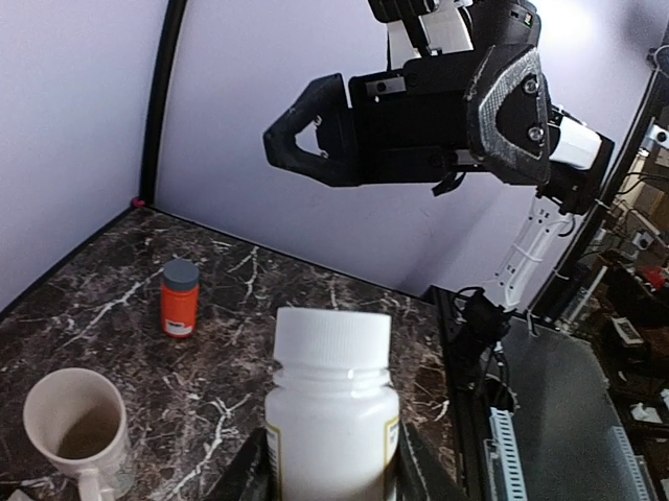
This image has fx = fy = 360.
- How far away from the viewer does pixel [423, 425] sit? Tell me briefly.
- 48.5cm or so.
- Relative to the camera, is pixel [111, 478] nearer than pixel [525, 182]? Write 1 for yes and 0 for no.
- 0
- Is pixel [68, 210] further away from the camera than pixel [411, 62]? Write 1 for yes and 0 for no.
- 1
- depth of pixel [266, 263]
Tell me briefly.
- Looks like 71.4cm.
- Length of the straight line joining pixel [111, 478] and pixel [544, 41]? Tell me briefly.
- About 91.0cm apart.
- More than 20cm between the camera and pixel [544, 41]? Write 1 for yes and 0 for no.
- 1
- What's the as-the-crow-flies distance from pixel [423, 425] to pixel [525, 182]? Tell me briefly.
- Just about 45.8cm.
